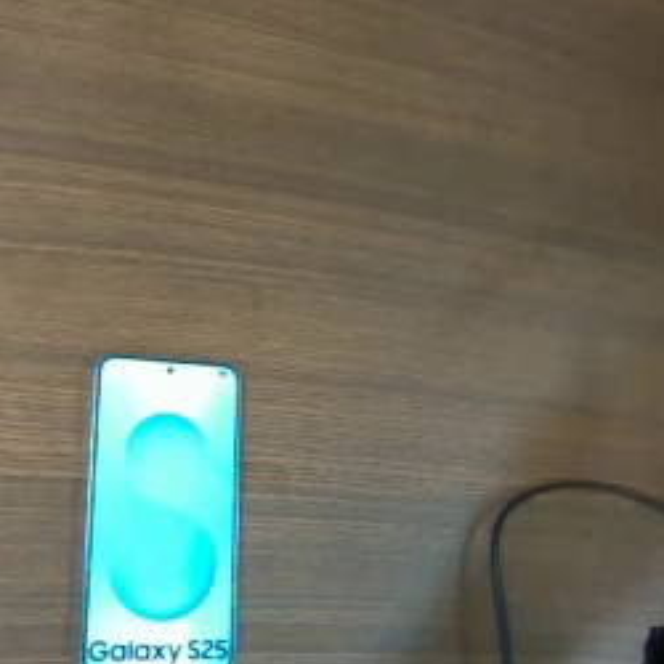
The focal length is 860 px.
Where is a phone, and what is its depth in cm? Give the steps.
Pixel: (160, 580)
Edge pixels: (88, 517), (237, 521)
Span in the image = √((237 - 88)² + (521 - 517)²) = 149 px
Real span ≈ 7.0 cm
Distance = focal length × real span / span in the image = 860 × 7.0 / 149 = 40.4 cm
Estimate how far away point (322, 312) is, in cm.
45.4
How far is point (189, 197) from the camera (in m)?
0.44
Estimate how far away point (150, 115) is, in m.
0.44
